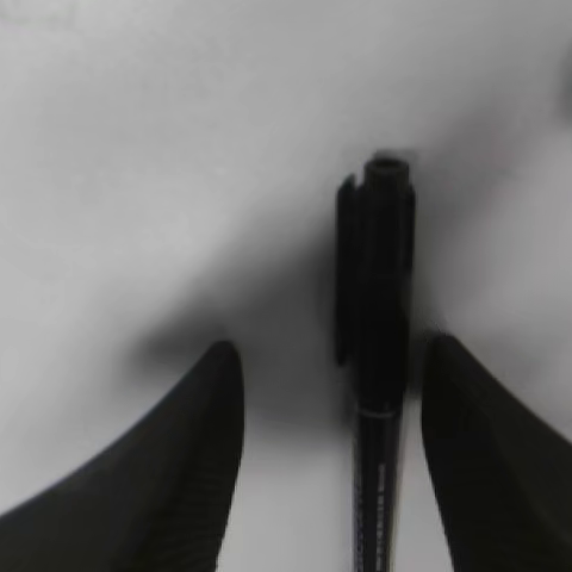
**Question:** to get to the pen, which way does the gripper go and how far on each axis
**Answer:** 1 centimeter to the right, 4 centimeters up, 1 centimeter back.

